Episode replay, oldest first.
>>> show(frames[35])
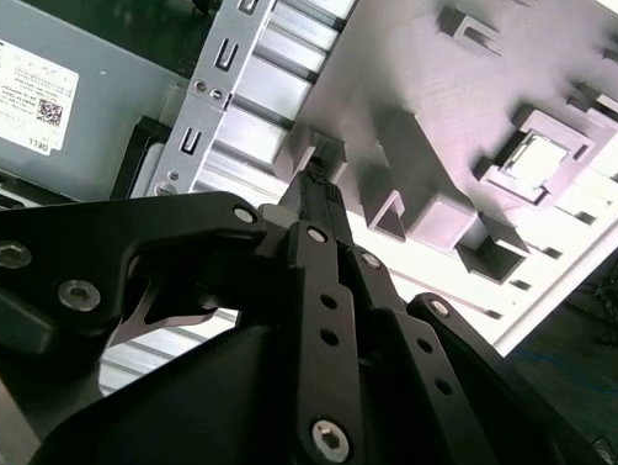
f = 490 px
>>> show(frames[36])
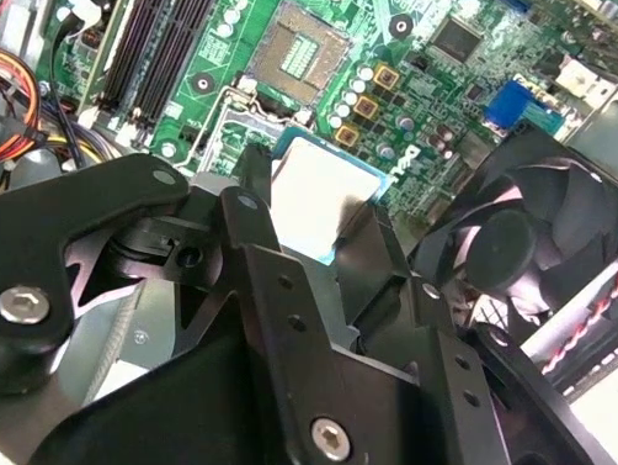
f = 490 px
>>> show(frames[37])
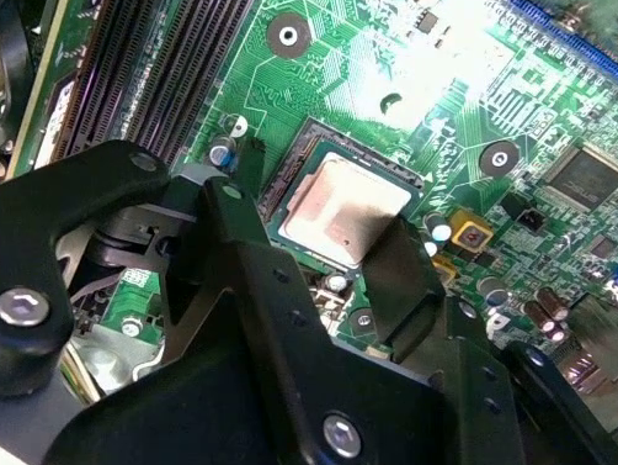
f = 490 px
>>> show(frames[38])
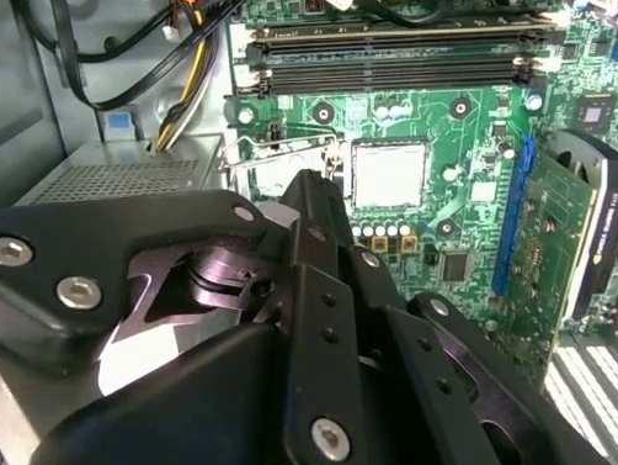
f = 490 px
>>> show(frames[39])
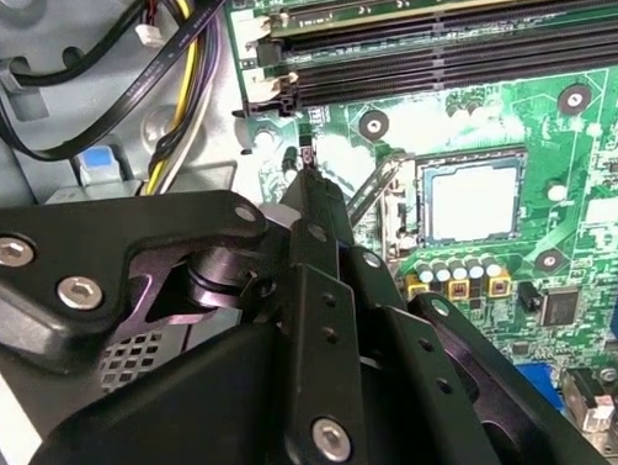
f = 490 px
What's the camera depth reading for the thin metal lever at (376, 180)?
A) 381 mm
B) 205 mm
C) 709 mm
B)
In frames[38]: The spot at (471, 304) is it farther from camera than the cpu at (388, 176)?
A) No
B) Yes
B)
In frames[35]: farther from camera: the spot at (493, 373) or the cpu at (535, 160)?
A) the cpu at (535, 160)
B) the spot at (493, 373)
A)
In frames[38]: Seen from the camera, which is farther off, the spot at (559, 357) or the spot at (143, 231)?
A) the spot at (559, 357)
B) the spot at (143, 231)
A)
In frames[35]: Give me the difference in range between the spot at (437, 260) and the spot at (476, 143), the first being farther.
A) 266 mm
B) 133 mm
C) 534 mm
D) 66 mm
D)
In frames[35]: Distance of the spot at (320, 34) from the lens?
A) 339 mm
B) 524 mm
A)
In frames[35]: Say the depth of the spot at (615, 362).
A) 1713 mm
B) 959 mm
A)
